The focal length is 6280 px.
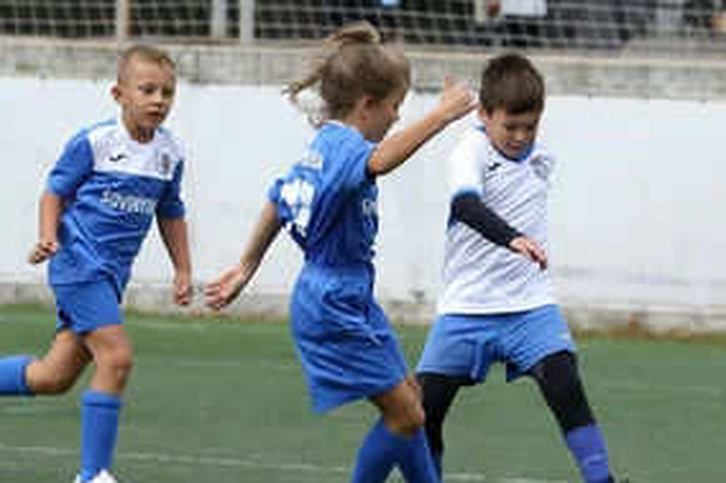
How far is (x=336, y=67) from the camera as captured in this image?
16816 millimetres

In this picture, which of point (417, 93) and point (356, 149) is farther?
point (417, 93)

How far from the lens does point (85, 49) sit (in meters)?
33.9

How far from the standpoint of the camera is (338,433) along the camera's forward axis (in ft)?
77.9

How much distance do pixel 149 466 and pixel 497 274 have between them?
369 centimetres

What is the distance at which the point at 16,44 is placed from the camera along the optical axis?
34.1 metres

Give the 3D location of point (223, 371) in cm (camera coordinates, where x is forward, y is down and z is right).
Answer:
(2812, 58, -62)

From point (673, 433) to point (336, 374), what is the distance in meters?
7.46

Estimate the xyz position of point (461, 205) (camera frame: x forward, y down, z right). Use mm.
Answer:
(17235, -98, 270)

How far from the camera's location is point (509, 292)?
17.9 meters

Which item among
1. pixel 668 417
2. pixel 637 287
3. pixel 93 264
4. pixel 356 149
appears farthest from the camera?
pixel 637 287

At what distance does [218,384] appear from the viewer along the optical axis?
88.6 feet

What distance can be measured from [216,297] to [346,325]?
2.43ft

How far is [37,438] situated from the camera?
74.6 ft

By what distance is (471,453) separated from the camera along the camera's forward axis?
22667 millimetres

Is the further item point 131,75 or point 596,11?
point 596,11

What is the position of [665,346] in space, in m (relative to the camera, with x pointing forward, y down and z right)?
(31.40, 0.52, 1.52)

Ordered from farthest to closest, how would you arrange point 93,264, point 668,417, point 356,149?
point 668,417
point 93,264
point 356,149

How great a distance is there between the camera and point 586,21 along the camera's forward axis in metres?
35.2

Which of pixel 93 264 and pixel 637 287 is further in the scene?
pixel 637 287

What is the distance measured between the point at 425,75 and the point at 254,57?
0.93 meters

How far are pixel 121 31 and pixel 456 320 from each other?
56.3 feet

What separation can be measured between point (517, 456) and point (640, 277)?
9778 millimetres
